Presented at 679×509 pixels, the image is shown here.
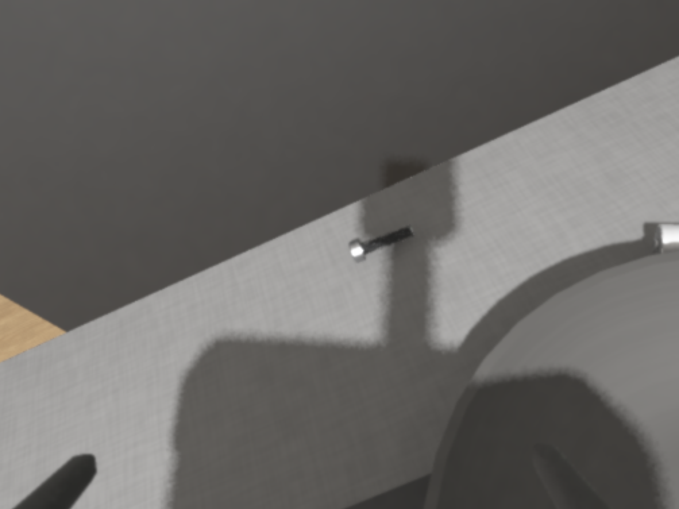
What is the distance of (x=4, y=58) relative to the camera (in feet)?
1.53

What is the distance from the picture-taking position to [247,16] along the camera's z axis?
1.636ft

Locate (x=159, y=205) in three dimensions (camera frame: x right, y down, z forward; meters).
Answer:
(-0.216, -0.059, 0.646)

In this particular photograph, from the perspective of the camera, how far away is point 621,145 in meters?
0.21

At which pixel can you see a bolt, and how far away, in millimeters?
(378, 243), 211 millimeters

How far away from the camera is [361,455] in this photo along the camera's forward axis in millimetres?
176

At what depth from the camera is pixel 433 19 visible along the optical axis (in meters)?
0.56

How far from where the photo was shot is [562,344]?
15.2 cm

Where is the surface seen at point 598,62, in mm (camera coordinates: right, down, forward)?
(344, -254, 676)

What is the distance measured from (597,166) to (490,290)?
0.07 meters

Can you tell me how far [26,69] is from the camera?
48.0 centimetres

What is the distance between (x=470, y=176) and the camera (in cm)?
22.2
